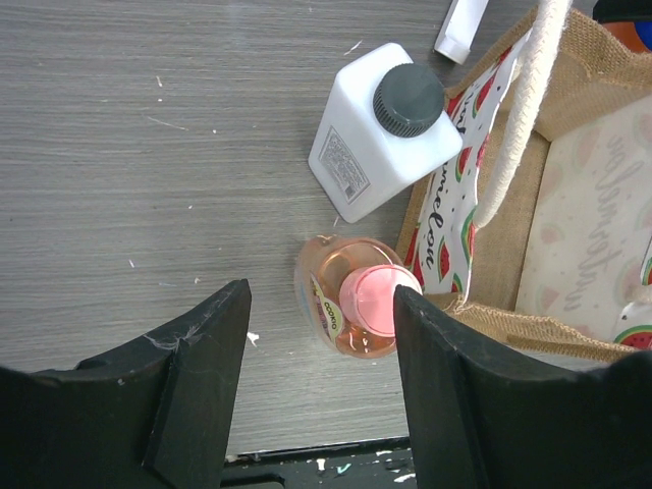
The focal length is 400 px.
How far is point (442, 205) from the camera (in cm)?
28.5
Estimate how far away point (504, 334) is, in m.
0.27
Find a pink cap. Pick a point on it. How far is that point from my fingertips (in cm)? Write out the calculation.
Where the fingertips would meet: pixel (319, 291), depth ≈ 14.9 cm
Pink cap: pixel (368, 289), depth ≈ 16.6 cm
Ahead = object depth − fingertip depth = 16.6 − 14.9 = 1.7 cm
Right of the fingertips ≈ 2.0 cm
Down from the fingertips ≈ 0.1 cm
Straight-line distance = √(ahead² + right² + down²) = √(1.7² + 2.0² + 0.1²) = 2.6 cm
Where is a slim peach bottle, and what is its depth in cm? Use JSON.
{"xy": [333, 280], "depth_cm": 19.4}
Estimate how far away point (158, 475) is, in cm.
7.6
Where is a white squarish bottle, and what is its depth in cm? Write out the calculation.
Position in the image: (385, 132)
Edge pixels: (339, 71), (413, 183)
Size in the image = √((413 − 339)² + (183 − 71)²) = 134 px
Actual size ≈ 7.3 cm
Distance = focal length × actual size ÷ size in the image = 400 × 7.3 ÷ 134 = 21.8 cm
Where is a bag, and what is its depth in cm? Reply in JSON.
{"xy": [598, 76], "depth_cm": 29.4}
